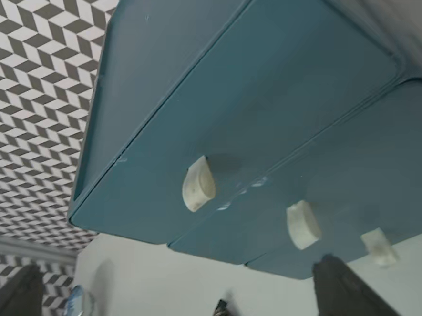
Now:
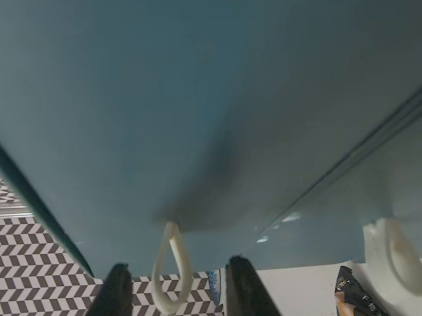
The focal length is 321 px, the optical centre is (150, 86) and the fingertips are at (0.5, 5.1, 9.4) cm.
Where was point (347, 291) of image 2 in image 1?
out of view
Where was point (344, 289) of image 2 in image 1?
out of view
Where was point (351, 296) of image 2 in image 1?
out of view
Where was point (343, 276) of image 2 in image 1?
[219, 308]
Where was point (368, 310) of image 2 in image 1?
out of view
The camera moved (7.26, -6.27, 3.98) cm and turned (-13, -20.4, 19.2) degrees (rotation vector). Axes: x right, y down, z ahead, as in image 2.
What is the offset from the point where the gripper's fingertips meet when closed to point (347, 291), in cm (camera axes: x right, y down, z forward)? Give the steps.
In image 1: out of view, so can't triangulate
Depth ~ 27.3 cm
Right of the camera ~ 16.7 cm
Down from the camera ~ 16.3 cm
From the fingertips = (right, down, depth) - fingertips = (16.7, 16.3, 27.3) - (0.5, 5.1, 9.4) = (16.2, 11.2, 17.9) cm
Between the fingers? no
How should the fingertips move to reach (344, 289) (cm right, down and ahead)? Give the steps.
In image 1: out of view, so can't triangulate
Depth ~ 27.7 cm
Right of the camera ~ 16.6 cm
Down from the camera ~ 16.3 cm
From the fingertips = (right, down, depth) - fingertips = (16.6, 16.3, 27.7) - (0.5, 5.1, 9.4) = (16.1, 11.2, 18.3) cm
Between the fingers? no
